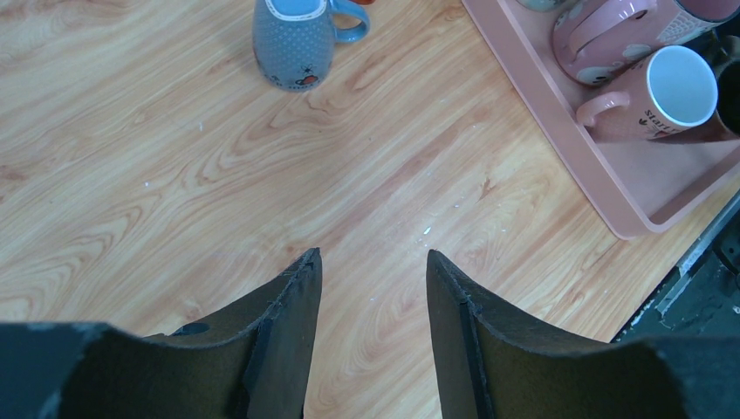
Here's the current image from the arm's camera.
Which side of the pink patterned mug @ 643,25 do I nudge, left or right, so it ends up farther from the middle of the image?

left

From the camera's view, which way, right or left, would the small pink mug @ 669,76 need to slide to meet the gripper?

left

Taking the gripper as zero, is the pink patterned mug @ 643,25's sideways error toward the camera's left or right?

right

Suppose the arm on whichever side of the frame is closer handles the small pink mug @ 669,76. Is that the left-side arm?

no

